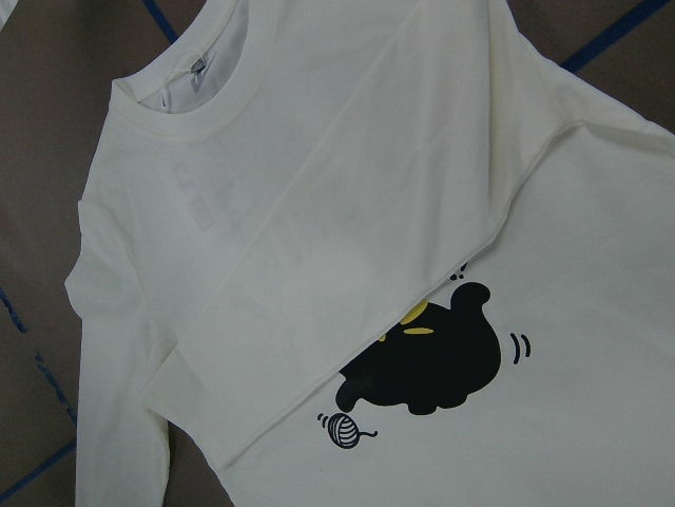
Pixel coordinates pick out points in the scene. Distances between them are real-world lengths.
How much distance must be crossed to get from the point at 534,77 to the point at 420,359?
216mm

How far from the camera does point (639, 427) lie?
12.70 inches

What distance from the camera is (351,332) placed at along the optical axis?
0.401m

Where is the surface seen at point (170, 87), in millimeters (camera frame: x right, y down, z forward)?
(-152, -148, 440)

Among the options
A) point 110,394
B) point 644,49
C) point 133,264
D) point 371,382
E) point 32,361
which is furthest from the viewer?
point 32,361

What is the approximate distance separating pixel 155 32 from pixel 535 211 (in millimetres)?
358

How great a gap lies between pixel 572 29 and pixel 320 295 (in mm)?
260

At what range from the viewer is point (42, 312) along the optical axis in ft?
1.875

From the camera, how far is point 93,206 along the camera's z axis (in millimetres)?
505

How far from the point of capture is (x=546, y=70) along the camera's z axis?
302 mm

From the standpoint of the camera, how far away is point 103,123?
1.576 feet

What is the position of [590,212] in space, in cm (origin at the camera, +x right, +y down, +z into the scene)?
(16.2, -2.5, 31.4)

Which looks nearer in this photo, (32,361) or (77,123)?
(77,123)

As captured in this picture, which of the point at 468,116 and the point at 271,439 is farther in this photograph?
the point at 271,439

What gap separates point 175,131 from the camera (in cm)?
44.5

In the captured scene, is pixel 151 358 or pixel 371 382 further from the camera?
pixel 151 358

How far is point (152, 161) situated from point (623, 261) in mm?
400

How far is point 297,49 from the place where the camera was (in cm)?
38.2

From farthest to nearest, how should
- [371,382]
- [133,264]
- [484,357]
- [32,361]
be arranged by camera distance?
[32,361], [133,264], [371,382], [484,357]

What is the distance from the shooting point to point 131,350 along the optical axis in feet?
1.692

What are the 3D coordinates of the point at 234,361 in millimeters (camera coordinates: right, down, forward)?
(-98, 104, 460)

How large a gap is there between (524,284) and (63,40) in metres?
0.488

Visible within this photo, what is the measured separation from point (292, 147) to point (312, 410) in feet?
0.751
